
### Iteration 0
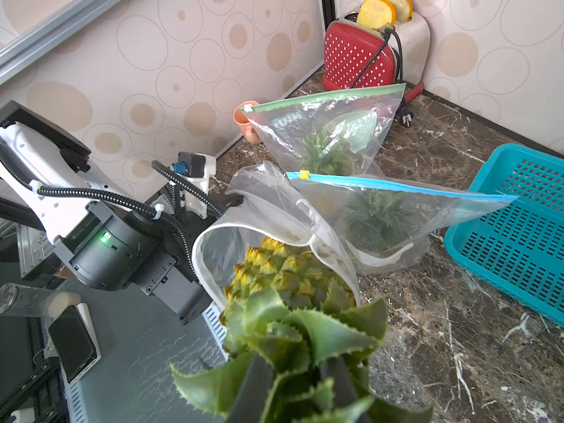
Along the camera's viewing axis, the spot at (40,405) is 63.5 cm out.

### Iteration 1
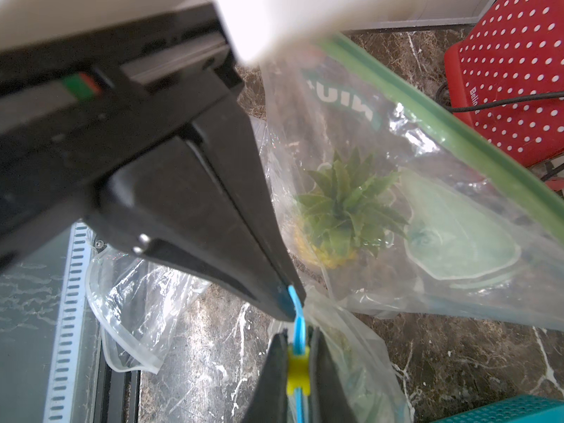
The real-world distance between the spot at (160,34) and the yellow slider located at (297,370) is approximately 10.6 cm.
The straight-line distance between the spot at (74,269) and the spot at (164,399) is 23.8 cm.
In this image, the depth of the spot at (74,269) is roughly 40.4 cm.
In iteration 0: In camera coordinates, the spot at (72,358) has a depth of 62.7 cm.
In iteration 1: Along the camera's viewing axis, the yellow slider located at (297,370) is 8.1 cm out.
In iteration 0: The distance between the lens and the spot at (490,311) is 43.2 cm.
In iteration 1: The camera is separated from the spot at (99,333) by 37.8 cm.
